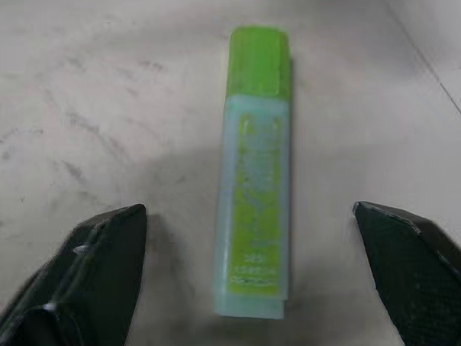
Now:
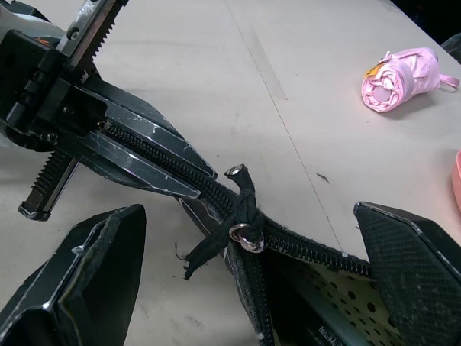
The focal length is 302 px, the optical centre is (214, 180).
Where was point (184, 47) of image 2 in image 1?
out of view
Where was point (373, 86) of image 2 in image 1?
out of view
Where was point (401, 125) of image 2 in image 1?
out of view
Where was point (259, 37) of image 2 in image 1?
out of view
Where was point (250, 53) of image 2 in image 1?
out of view
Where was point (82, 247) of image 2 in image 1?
on the gripper
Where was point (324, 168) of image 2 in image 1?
out of view
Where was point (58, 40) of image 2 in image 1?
out of view
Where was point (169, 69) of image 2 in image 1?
out of view
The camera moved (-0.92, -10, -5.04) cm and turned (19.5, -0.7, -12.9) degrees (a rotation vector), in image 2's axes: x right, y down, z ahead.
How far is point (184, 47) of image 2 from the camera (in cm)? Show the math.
In image 1: out of view, so can't triangulate
Depth ≈ 36.7 cm
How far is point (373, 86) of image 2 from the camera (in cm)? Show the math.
In image 1: out of view, so can't triangulate
Depth ≈ 35.7 cm
